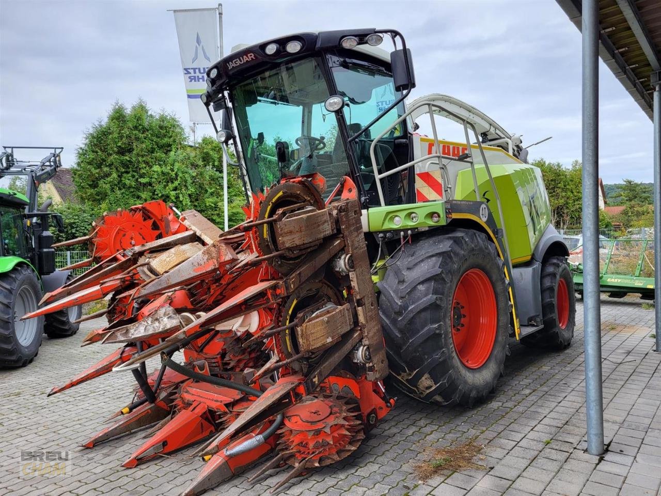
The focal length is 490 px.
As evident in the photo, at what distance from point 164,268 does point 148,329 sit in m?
0.61

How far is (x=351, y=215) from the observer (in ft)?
10.3

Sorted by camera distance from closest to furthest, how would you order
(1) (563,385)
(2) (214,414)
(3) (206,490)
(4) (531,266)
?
1. (3) (206,490)
2. (2) (214,414)
3. (1) (563,385)
4. (4) (531,266)

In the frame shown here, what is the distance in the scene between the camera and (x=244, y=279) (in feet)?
10.00

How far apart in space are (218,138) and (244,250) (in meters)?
2.09

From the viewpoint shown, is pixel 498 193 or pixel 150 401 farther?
pixel 498 193

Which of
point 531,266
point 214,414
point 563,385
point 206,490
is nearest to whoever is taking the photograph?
point 206,490

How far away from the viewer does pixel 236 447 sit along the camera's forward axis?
107 inches

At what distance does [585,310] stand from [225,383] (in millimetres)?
2313

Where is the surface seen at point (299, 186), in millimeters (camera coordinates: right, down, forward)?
(-187, -370, 2951)

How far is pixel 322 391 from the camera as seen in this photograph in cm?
305

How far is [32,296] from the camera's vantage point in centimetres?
705

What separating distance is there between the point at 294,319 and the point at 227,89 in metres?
2.58

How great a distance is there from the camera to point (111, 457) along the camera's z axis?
331 cm

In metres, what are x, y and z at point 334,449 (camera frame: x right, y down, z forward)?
(0.02, 1.13, 2.78)

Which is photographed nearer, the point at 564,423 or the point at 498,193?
the point at 564,423

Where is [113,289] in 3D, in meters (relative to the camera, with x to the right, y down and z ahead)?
(-1.43, 0.28, 3.26)

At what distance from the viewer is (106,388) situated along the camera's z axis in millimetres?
5227

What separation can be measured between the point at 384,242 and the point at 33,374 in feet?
16.4

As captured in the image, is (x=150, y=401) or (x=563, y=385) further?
(x=563, y=385)

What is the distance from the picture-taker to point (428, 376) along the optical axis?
128 inches

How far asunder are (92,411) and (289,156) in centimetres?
291

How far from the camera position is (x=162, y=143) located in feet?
59.7
